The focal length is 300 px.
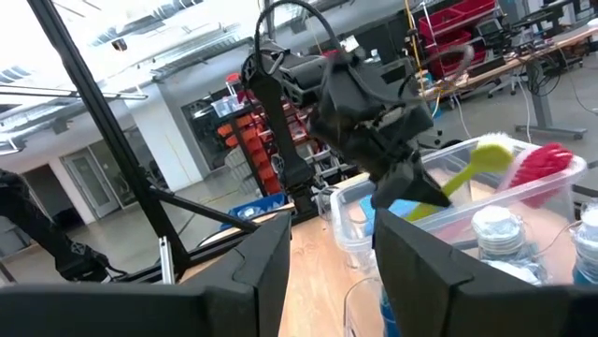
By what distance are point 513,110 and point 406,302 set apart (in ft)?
13.50

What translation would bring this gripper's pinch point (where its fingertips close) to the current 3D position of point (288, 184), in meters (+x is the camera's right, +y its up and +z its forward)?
(-0.040, -0.020, 0.649)

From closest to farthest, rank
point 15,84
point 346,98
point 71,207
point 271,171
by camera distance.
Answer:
point 346,98 → point 271,171 → point 15,84 → point 71,207

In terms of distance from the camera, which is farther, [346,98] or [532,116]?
[532,116]

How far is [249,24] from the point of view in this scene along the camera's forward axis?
4.88 m

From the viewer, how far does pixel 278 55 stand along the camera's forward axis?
50.6 centimetres

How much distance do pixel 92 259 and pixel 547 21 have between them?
441.0 cm

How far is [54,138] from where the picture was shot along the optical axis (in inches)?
193.04

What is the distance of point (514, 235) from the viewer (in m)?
0.21

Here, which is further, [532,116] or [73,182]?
[73,182]

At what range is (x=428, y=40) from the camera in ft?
11.69

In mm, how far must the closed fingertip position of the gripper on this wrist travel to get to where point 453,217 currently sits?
235

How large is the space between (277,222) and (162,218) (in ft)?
2.50

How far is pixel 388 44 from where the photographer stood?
449.1cm

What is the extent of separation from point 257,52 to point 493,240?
441 mm

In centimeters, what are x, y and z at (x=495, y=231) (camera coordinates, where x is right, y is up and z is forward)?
(14.4, -4.6, 22.1)

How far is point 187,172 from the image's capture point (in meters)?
5.46

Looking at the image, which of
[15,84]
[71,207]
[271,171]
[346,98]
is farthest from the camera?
[71,207]

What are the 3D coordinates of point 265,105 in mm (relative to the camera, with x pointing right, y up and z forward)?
(-75, 140, 658)

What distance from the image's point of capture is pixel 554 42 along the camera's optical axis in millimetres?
2223

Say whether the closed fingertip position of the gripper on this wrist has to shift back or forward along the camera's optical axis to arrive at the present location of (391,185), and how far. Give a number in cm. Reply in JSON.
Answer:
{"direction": "forward", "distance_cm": 22.4}

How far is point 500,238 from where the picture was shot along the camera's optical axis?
0.707 feet

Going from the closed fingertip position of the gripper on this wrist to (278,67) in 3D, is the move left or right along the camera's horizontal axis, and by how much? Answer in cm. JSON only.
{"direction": "left", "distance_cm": 4.3}

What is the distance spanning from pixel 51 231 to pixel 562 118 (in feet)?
12.84

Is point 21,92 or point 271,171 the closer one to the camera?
point 271,171

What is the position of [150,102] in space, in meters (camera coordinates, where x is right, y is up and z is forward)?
(-2.592, 1.164, 5.216)

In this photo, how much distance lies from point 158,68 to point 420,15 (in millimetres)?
4080
